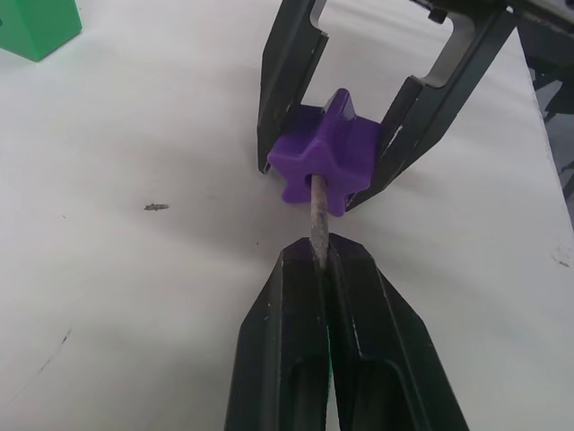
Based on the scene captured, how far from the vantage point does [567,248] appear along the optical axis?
14.1cm

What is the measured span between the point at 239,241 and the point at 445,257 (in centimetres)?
7.3

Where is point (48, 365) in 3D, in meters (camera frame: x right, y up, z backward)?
(-0.061, -0.038, -0.090)

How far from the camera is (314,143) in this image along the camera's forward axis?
0.329 ft

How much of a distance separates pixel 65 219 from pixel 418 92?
0.112 m

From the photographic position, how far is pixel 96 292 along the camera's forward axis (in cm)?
10.1

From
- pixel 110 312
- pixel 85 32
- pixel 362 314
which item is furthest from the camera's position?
pixel 85 32

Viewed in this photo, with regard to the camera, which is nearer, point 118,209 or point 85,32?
point 118,209

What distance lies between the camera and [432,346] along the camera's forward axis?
62mm

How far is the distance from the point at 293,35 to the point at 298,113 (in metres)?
0.024

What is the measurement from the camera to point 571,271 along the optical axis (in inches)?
5.26

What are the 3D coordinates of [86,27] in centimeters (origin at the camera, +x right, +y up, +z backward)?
(-9.7, 9.1, -16.9)

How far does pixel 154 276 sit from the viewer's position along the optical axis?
0.106 m

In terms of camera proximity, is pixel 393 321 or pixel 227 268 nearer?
pixel 393 321

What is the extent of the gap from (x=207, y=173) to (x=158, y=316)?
5.2 cm

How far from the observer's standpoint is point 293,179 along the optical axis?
11.2cm

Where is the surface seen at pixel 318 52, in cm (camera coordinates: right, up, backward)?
(0.9, 4.7, -10.1)

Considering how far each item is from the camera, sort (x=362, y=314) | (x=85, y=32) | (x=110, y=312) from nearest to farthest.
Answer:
1. (x=362, y=314)
2. (x=110, y=312)
3. (x=85, y=32)

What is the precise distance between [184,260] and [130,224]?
0.070 feet

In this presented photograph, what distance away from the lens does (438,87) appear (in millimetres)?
96

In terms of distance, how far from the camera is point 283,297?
0.213 ft

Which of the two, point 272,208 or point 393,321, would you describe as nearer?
point 393,321

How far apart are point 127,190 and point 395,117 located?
0.089m
